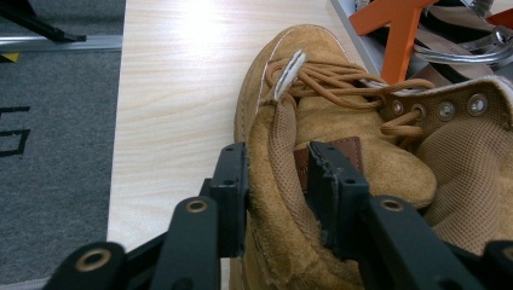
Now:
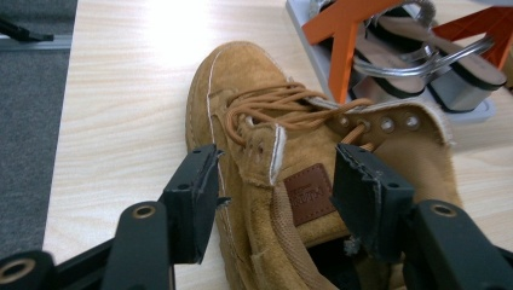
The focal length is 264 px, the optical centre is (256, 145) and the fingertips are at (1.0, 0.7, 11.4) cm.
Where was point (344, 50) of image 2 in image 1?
[403, 38]
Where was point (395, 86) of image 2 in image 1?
[459, 73]
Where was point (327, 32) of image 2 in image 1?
[381, 20]
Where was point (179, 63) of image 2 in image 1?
[229, 54]
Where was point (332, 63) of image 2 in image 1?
[386, 53]
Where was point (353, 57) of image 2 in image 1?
[414, 45]
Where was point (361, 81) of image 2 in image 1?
[418, 71]
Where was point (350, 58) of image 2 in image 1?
[410, 46]
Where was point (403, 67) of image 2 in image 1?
[468, 54]
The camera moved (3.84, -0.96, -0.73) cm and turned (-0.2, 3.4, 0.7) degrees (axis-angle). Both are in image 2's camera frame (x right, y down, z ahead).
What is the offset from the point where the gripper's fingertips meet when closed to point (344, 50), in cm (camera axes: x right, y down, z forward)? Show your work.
Match in image 1: (403, 38)
Lens distortion: small
With the camera's turn undone = (403, 38) rotated by (0.2, -3.4, -0.7) degrees = (382, 39)
Disparity in x = 382 − 344 = 38 px
Pixels from centre = 382 − 256 = 126 px
Depth = (focal length × move right − pixels from centre × move ahead) ÷ disparity = (264 × 3.84 − 126 × (-0.73)) ÷ 38 = (1013.76 − (-91.98)) ÷ 38 = 1105.74 ÷ 38 = 29.1 cm
Right of the camera = (x − centre x) × depth ÷ focal length = (344 − 256) × 29.1 ÷ 264 = 9.7 cm
Down from the camera = (y − centre y) × depth ÷ focal length = (50 − 145) × 29.1 ÷ 264 = -10.5 cm
Offset = (right, down, depth) − fingertips = (9.7, -10.5, 29.1) − (1.0, 0.7, 11.4) = (8.7, -11.2, 17.7) cm
If I closed now, would that point be between the fingertips? no
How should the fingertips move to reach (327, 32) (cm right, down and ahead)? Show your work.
Match in image 1: (381, 20)
Lens distortion: small
With the camera's turn undone = (381, 20) rotated by (0.2, -3.4, -0.7) degrees = (361, 21)
Disparity in x = 361 − 327 = 34 px
Pixels from centre = 361 − 256 = 105 px
Depth = (focal length × move right − pixels from centre × move ahead) ÷ disparity = (264 × 3.84 − 105 × (-0.73)) ÷ 34 = (1013.76 − (-76.65)) ÷ 34 = 1090.41 ÷ 34 = 32.1 cm
Right of the camera ≈ 8.7 cm
Down from the camera ≈ -13.9 cm
Offset = (right, down, depth) − fingertips = (8.7, -13.9, 32.1) − (1.0, 0.7, 11.4) = (7.7, -14.6, 20.7) cm
If I closed now, would that point be between the fingertips? no
